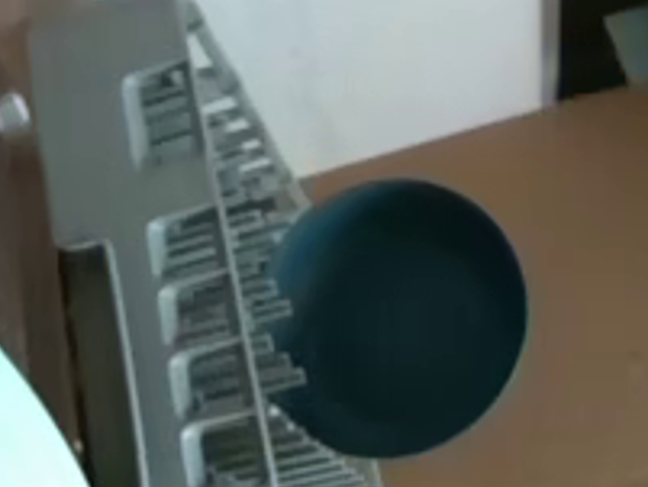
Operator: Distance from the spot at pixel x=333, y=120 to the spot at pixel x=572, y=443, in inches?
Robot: 16.0 in
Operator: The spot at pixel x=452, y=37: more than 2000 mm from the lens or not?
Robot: No
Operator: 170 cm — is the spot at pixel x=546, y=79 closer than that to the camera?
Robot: Yes
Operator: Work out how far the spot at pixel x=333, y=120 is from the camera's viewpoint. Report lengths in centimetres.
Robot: 112.5 cm
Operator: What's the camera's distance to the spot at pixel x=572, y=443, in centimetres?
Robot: 111.6 cm
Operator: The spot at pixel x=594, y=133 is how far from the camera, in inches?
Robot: 47.3 in
